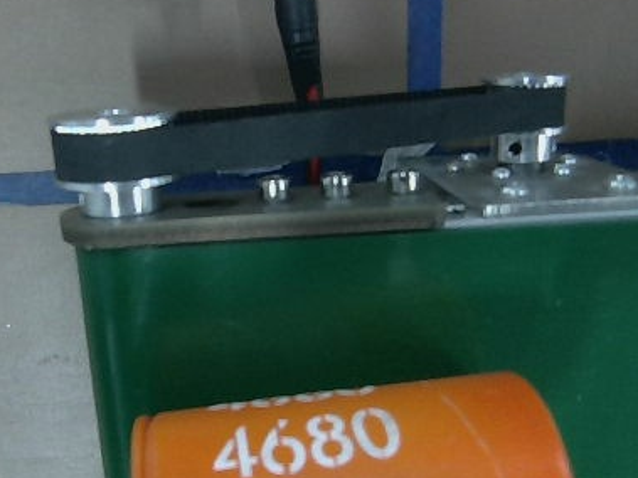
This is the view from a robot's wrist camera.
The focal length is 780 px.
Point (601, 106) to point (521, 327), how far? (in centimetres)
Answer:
My estimate is 9.6 centimetres.
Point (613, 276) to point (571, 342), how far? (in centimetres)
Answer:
My estimate is 1.7 centimetres.
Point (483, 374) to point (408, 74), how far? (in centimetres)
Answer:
My estimate is 10.0 centimetres.
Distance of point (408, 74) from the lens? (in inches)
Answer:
It's about 9.2 inches away.
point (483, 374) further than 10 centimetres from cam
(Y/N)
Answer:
Y.
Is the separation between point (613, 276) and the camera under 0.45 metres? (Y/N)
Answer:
Y.
